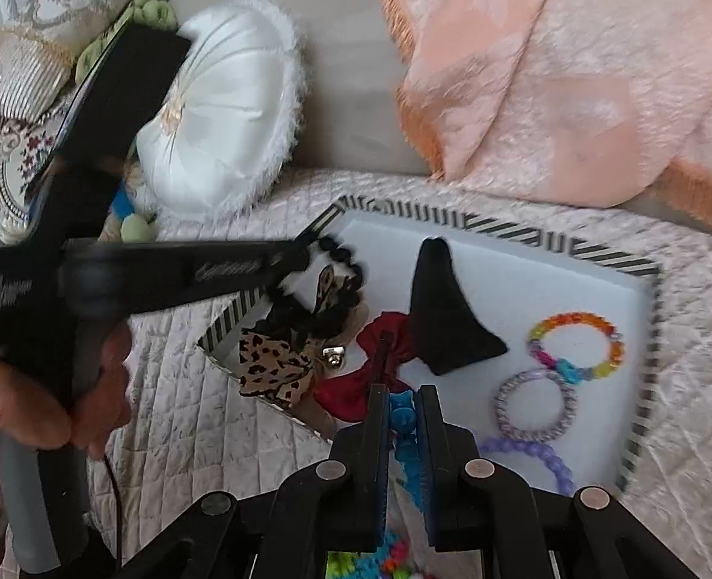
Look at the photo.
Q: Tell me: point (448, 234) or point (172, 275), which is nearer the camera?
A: point (172, 275)
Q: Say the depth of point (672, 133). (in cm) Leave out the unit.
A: 22.1
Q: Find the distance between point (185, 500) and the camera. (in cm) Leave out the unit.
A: 23.3
